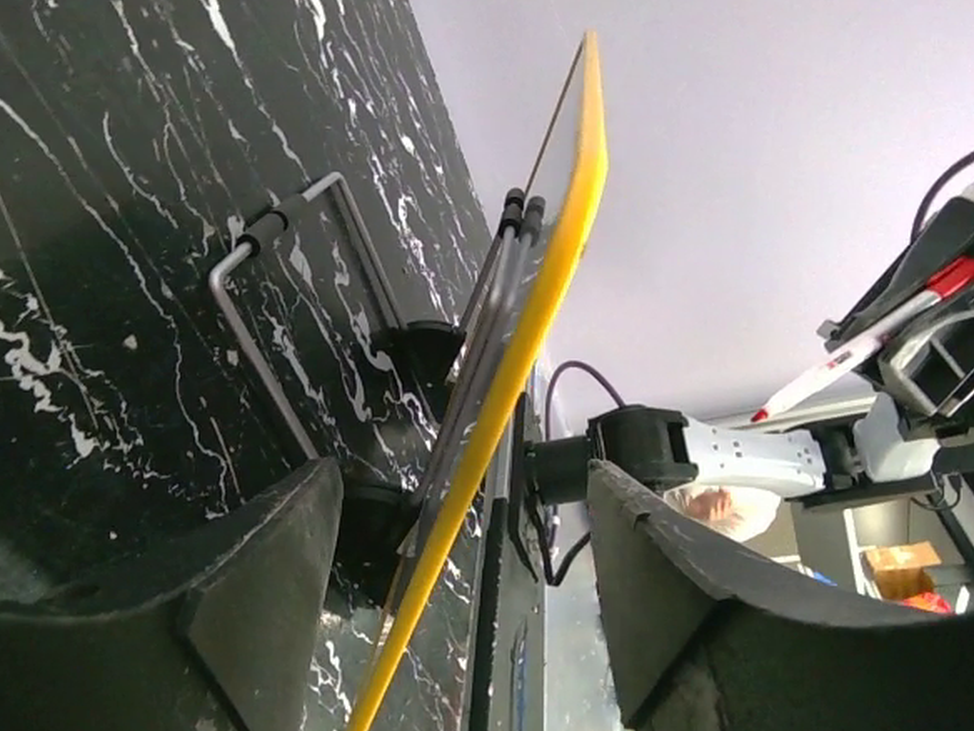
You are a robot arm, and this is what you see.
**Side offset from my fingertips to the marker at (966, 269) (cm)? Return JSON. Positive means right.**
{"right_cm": 24.8}

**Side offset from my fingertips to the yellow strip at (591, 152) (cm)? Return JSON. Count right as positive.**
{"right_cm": 2.4}

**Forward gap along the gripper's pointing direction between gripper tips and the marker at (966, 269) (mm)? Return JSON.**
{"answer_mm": 171}

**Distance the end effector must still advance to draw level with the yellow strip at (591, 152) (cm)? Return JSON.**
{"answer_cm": 2.7}

